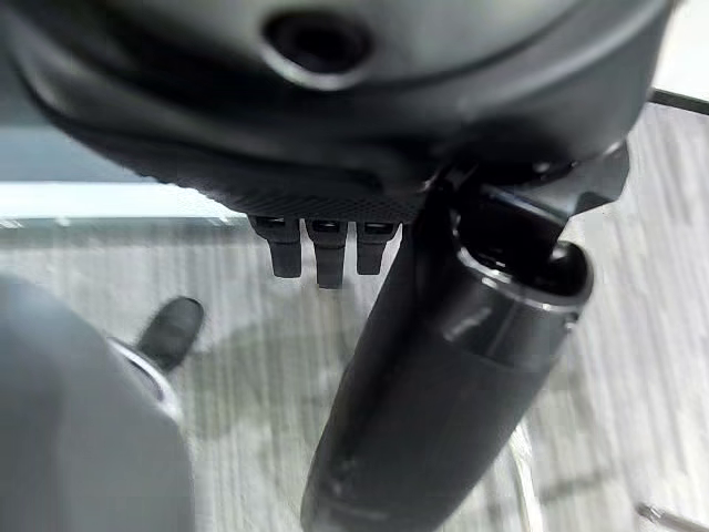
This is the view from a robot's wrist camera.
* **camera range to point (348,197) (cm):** 6.4
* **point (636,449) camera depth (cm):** 70.2
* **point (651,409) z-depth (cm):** 73.5
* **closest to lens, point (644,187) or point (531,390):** point (531,390)
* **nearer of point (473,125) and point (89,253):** point (473,125)
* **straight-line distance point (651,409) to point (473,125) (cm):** 95.8
